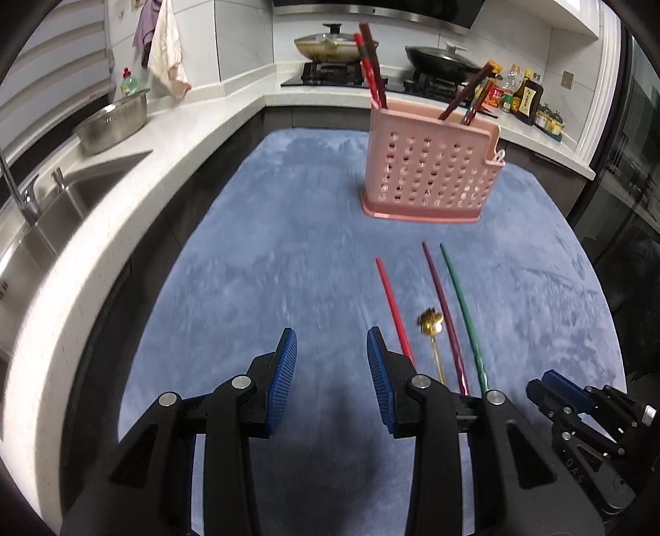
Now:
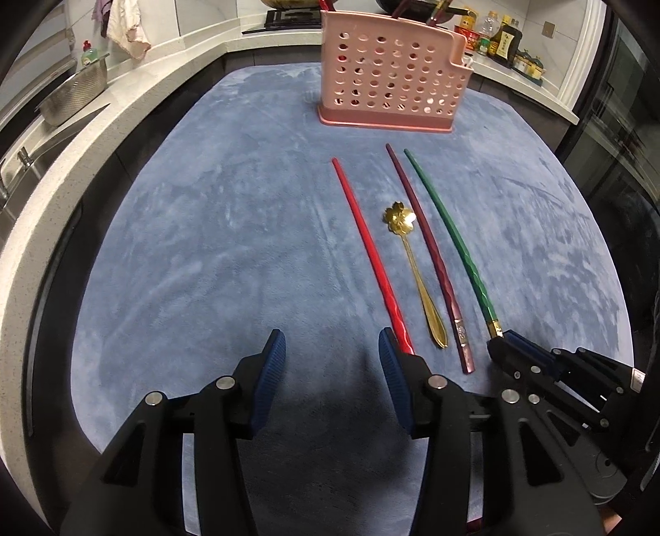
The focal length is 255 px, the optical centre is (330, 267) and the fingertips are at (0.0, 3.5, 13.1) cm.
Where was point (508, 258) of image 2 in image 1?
[516, 349]
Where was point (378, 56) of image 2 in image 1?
[422, 156]
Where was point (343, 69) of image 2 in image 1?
[390, 166]
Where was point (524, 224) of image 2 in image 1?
[534, 314]
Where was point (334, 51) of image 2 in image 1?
[383, 149]
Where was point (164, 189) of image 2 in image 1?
[218, 267]
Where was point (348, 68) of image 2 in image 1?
[394, 167]
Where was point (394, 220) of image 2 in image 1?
[427, 325]
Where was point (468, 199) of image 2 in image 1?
[489, 296]
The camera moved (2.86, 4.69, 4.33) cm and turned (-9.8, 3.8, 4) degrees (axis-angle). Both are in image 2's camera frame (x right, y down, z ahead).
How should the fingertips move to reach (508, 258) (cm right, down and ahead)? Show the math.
Same point in image 1: (516, 349)
Lens distortion: too large to triangulate
Depth by eye ≈ 19.6 cm
Right of the camera ≈ 16.7 cm
Down from the camera ≈ -0.9 cm
From the fingertips = (right, down, depth) - fingertips = (16.7, -0.9, 19.6) - (0.0, 3.5, 13.1) = (16.7, -4.4, 6.5) cm
Between the fingers? no
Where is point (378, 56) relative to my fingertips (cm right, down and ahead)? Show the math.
Same point in image 1: (422, 156)
Lens distortion: too large to triangulate
Depth by eye ≈ 19.5 cm
Right of the camera ≈ 5.0 cm
Down from the camera ≈ -22.2 cm
From the fingertips = (right, down, depth) - fingertips = (5.0, -22.2, 19.5) - (0.0, 3.5, 13.1) = (5.0, -25.7, 6.4) cm
Between the fingers? no
